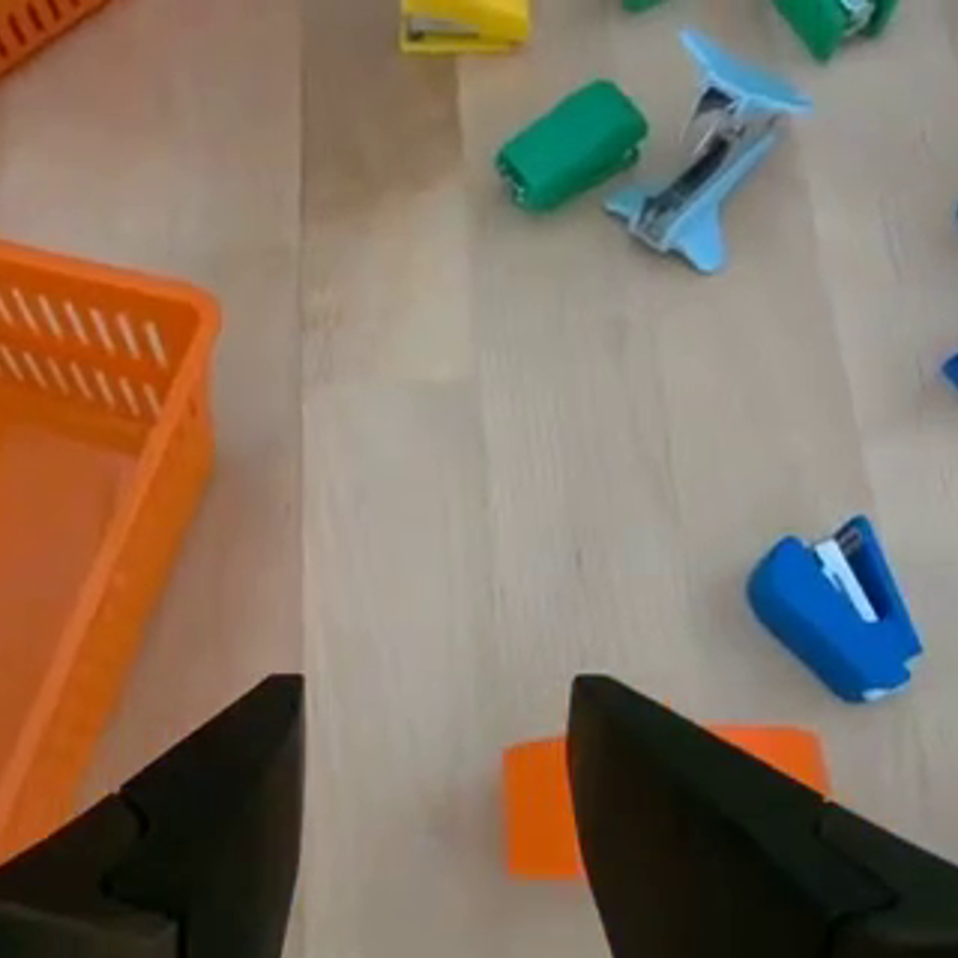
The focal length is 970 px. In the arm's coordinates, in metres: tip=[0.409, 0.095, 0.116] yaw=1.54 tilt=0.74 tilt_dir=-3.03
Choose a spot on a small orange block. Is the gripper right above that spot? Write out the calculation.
Small orange block: pixel (546, 848)
Spot straight below the gripper: (457, 827)
Gap right in the image: about 0.016 m
Gap up in the image: about -0.009 m
Image right, in the arm's axes = (cos(yaw), sin(yaw)) = (cos(1.54), sin(1.54)) = (0.031, 1.000)
Image up, in the arm's axes = (-sin(yaw), cos(yaw)) = (-1.000, 0.031)
Move = gap right * image right + gap up * image up = 0.016 * (0.031, 1.000) + (-0.009) * (-1.000, 0.031) = (0.009, 0.016) m
Target = tip + move = (0.409, 0.095) + (0.009, 0.016) = (0.418, 0.111) m
Length of the move = sqrt(0.009^2 + 0.016^2) = 0.018 m
Lined up (within 0.02 m)? 0.018 < 0.02, so yes
